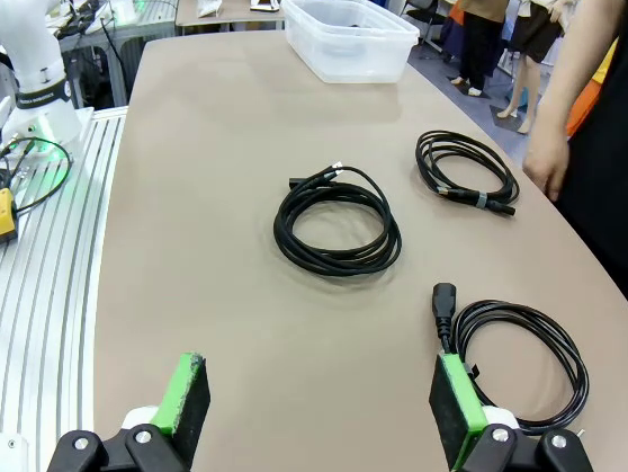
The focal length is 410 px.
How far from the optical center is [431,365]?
332mm

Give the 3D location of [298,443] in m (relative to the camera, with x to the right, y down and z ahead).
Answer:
(-0.011, 0.154, 0.275)

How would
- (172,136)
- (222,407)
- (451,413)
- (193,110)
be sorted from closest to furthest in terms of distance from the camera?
(451,413), (222,407), (172,136), (193,110)

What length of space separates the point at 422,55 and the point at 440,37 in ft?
0.89

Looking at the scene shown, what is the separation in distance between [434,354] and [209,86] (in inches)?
23.51

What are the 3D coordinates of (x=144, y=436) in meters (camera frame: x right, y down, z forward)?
(-0.042, 0.050, 0.087)

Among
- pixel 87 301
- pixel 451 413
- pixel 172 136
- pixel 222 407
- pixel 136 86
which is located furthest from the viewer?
pixel 136 86

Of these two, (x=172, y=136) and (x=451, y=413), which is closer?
(x=451, y=413)

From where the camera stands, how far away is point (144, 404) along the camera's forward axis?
282 millimetres

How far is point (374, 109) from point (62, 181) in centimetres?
60.9

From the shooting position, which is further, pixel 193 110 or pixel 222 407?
pixel 193 110

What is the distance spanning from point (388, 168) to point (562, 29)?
275.5 cm

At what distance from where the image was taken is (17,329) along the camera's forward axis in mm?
461

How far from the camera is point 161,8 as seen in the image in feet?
5.89

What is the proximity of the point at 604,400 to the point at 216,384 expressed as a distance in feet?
1.22

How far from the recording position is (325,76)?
71.7 cm

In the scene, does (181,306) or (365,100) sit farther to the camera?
(365,100)

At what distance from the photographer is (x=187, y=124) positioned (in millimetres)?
589

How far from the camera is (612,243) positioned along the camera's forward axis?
0.53 meters

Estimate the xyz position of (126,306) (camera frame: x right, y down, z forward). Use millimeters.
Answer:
(-175, 65, 347)

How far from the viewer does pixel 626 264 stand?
0.51m

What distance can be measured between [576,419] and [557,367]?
0.06 metres

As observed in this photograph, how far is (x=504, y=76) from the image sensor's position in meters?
3.52
